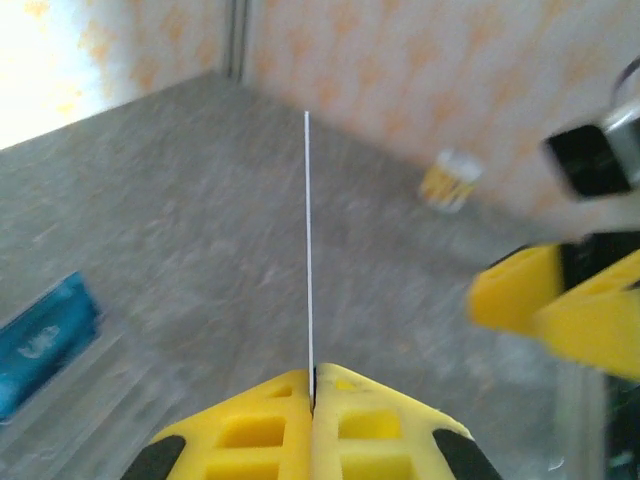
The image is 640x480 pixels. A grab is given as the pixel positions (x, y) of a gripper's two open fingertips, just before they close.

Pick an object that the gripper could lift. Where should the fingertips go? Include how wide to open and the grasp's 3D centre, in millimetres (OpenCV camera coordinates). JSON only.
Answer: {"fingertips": [[423, 167], [477, 193]], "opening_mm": 90, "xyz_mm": [206, -93, 600]}

